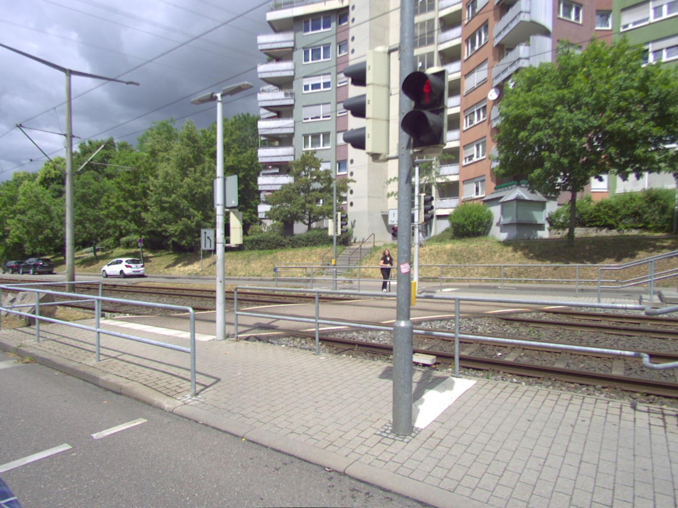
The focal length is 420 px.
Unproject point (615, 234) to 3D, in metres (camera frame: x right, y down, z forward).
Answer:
(15.12, -1.04, 24.35)

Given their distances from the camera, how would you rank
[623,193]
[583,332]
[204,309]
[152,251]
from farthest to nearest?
1. [152,251]
2. [623,193]
3. [204,309]
4. [583,332]

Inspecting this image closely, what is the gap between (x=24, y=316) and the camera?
27.9ft

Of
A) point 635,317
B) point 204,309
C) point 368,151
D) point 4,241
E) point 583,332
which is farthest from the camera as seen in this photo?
point 4,241

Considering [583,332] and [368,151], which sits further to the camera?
[583,332]

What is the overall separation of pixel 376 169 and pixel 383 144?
35.9m

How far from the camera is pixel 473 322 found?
28.3 feet

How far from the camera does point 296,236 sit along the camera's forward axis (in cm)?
3397

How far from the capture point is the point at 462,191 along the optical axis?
35.2 metres

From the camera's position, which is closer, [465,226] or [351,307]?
[351,307]

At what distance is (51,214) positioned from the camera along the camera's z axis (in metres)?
46.7

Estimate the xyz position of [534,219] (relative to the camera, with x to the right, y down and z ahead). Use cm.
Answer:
(1189, -202, 2669)

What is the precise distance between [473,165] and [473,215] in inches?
266

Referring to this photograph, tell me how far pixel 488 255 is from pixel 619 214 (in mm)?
8971

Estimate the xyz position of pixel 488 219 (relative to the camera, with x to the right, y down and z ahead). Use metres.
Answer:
(9.91, -2.27, 28.89)

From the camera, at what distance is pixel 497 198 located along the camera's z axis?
28.8 metres

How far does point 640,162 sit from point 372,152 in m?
17.3

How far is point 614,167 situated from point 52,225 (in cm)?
5267

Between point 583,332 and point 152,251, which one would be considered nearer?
point 583,332

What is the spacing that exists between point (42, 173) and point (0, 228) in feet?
45.2

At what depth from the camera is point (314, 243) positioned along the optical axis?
109ft

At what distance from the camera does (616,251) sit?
1890cm

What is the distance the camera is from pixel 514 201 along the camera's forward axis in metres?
25.9
